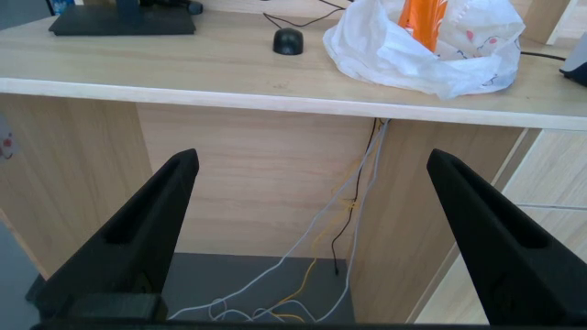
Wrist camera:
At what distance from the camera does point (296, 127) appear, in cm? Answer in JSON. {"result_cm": 89.7}
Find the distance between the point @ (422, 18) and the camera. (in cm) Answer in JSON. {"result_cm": 44.4}
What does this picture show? A robot gripper faces a light wooden desk with a black mouse and a white plastic bag on top, and loose cables hanging below.
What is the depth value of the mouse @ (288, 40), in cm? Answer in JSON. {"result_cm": 48.7}
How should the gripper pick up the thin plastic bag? Gently, without tearing it
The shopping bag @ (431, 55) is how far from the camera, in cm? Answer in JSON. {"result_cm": 31.7}
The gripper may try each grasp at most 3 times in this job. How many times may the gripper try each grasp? It may try each grasp at most 3 times.
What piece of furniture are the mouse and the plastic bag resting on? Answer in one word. Desk
